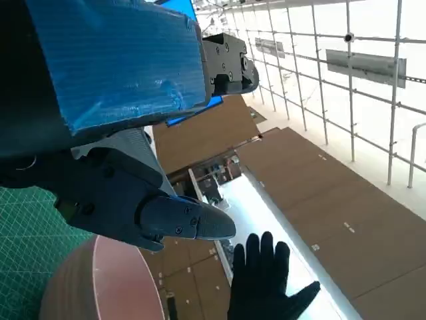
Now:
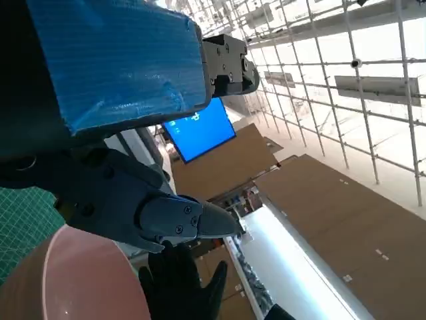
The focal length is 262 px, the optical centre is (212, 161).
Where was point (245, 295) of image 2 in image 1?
[219, 259]
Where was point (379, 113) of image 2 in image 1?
[365, 91]
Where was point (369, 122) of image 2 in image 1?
[353, 100]
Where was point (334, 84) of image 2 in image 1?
[324, 58]
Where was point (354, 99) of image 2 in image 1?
[342, 75]
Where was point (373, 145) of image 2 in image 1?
[354, 124]
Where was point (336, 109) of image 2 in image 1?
[323, 84]
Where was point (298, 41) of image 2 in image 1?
[293, 8]
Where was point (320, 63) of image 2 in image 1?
[313, 33]
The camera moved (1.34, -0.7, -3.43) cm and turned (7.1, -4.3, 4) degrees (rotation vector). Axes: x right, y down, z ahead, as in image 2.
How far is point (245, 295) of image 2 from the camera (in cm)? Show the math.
Same point in image 1: (219, 259)
Lens distortion: small
Without the rotation = (219, 259) rotated by (-7.1, 4.3, -4) degrees = (248, 297)
Shift in x = 248 − 245 = 3 px, too small to triangulate
Depth by eye ≈ 225.8 cm
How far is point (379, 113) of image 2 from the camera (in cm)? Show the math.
Same point in image 1: (365, 91)
Lens distortion: small
Without the rotation = (365, 91) rotated by (-7.1, 4.3, -4) degrees = (383, 111)
Shift in x = 383 − 379 = 4 px, too small to triangulate
Depth by eye ≈ 286.5 cm
